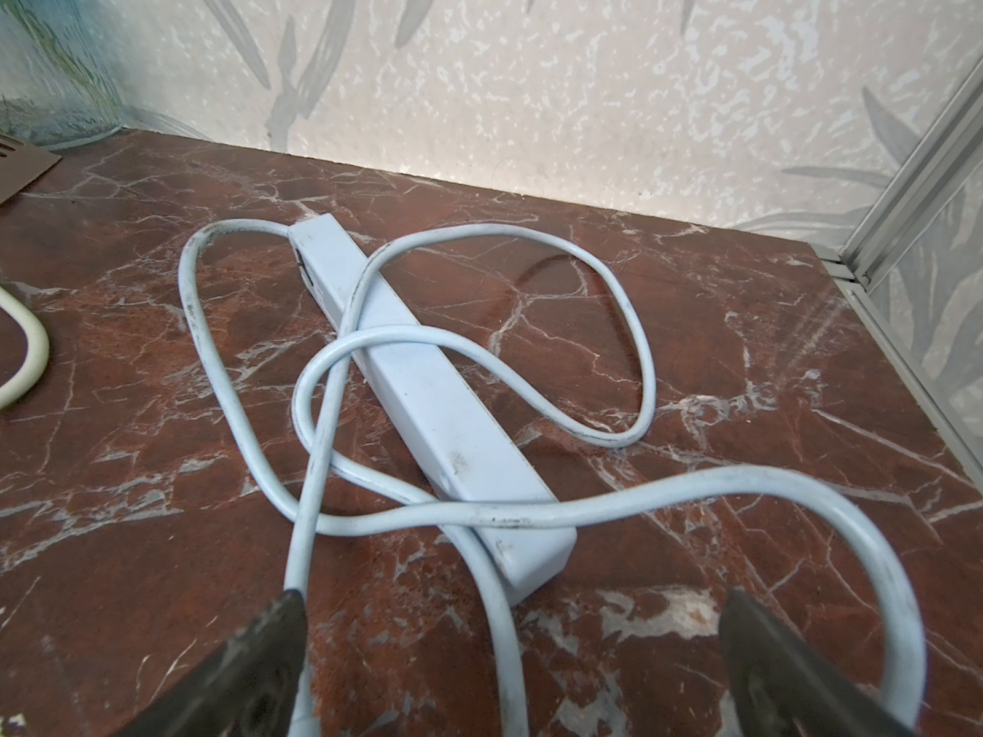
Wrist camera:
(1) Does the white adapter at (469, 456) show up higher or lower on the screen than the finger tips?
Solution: higher
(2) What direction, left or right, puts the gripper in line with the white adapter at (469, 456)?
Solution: left
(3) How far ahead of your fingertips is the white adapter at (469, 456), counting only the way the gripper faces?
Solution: 2.5 inches
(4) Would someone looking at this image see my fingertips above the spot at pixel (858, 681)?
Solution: yes
